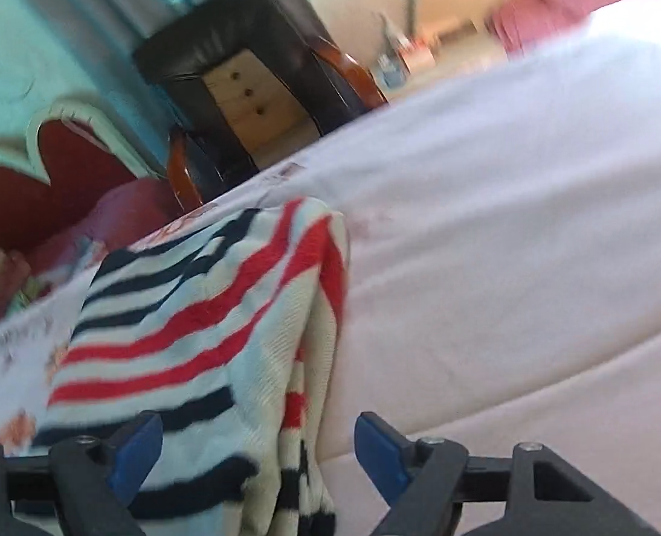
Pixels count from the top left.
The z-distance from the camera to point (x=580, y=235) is 21 centimeters.
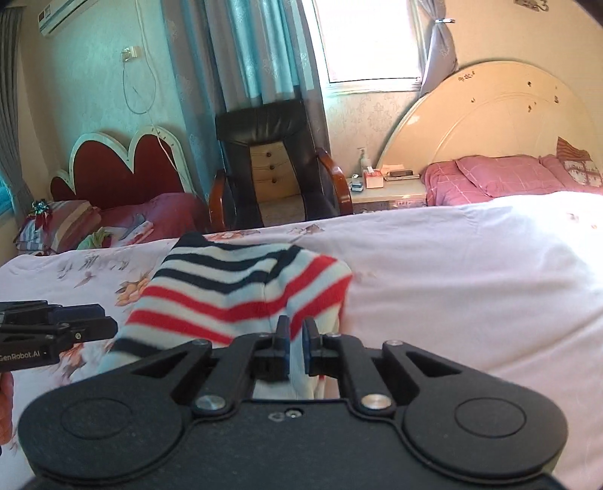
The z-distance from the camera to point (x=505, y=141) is 124 centimeters.
